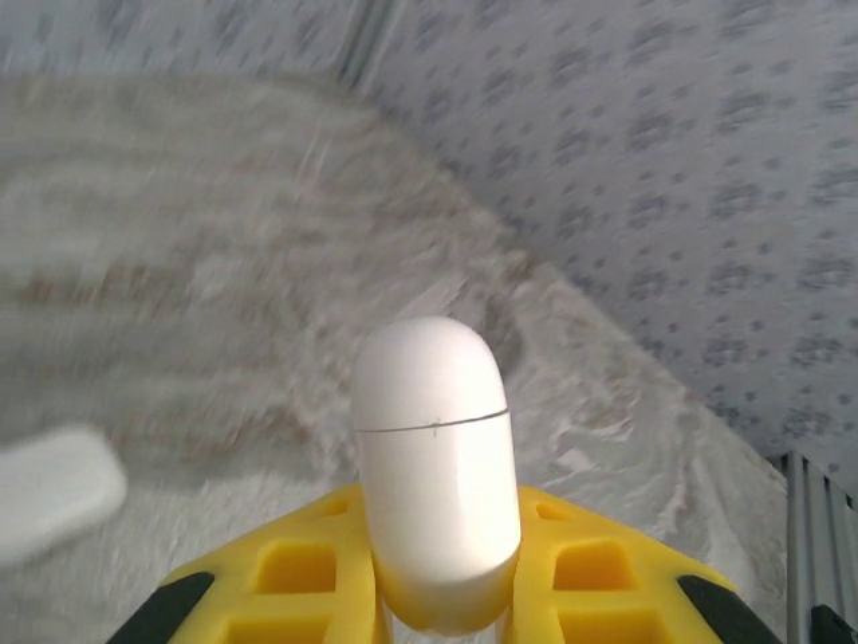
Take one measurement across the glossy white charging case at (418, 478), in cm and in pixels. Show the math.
True size: about 1.9 cm
Edges: (362, 486), (513, 466)
Size in pixels = sqrt((513 - 362)^2 + (486 - 466)^2) = 152 px
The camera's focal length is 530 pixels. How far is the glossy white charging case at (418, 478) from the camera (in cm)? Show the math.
Distance from the camera = focal length * true size / size in pixels = 530 * 1.9 / 152 = 6.6 cm
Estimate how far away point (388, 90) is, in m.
0.706
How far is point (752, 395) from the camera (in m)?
0.595
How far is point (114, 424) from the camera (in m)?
0.258
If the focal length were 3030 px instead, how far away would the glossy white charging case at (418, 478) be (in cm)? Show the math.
Distance from the camera = focal length * true size / size in pixels = 3030 * 1.9 / 152 = 37.9 cm
